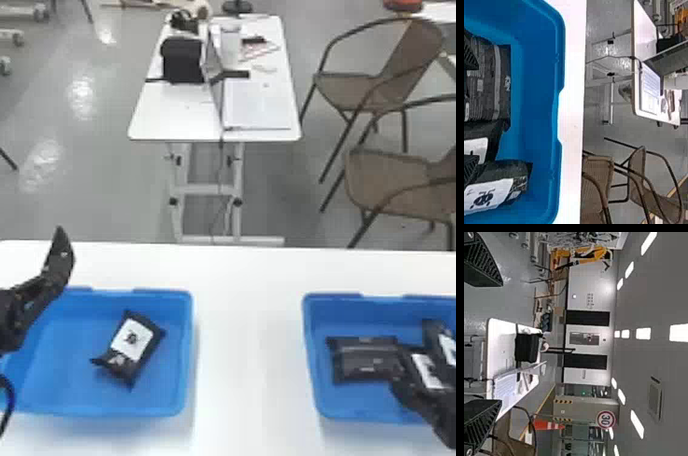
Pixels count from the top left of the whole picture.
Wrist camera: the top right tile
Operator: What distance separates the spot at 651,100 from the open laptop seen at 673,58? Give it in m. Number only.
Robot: 0.24
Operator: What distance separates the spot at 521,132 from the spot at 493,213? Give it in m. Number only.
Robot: 0.13
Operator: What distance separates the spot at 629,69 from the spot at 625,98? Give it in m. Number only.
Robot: 1.69
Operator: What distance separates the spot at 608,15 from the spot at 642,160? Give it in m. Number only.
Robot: 1.69
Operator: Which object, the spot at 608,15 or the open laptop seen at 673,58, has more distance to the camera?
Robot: spot at 608,15
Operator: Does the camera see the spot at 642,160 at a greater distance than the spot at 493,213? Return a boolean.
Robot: True
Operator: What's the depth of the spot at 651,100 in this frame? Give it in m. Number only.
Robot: 1.20
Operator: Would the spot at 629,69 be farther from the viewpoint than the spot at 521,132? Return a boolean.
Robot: True
